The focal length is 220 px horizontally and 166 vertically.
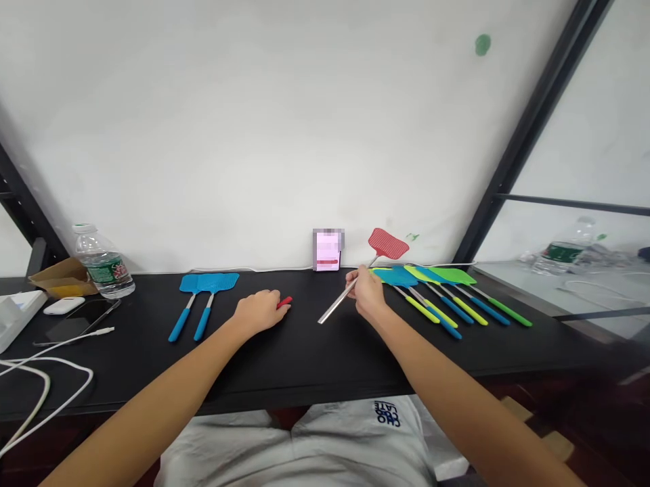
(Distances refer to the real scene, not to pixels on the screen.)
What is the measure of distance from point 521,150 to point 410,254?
1.377ft

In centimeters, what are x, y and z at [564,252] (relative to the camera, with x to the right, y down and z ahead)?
(66.6, 3.3, 69.7)

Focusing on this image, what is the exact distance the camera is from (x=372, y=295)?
1.243 feet

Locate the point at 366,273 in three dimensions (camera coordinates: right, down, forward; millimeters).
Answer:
(77, 77, 428)

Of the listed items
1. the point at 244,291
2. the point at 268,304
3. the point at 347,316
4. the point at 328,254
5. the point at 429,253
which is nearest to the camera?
the point at 268,304

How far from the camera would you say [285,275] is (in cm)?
61.5

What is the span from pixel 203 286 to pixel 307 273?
287 mm

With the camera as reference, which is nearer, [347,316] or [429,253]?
[347,316]

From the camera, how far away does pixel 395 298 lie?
54.7 centimetres

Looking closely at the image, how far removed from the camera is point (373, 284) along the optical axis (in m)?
0.401

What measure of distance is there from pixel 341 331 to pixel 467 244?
0.546 metres

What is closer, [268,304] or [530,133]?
[268,304]

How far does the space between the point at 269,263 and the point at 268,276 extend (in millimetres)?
48

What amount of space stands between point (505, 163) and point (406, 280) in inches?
17.93

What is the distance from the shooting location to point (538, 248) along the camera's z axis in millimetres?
838

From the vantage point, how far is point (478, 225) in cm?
69.0

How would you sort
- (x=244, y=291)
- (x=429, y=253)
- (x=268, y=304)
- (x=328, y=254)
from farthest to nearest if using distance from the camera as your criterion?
(x=429, y=253) > (x=328, y=254) > (x=244, y=291) > (x=268, y=304)

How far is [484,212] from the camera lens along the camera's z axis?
669 mm

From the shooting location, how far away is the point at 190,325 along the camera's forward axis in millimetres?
377

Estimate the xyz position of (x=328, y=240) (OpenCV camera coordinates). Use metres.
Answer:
(0.008, -0.009, 0.639)

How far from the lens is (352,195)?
583 millimetres

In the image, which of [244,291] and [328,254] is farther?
[328,254]

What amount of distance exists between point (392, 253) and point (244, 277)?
39.5 centimetres
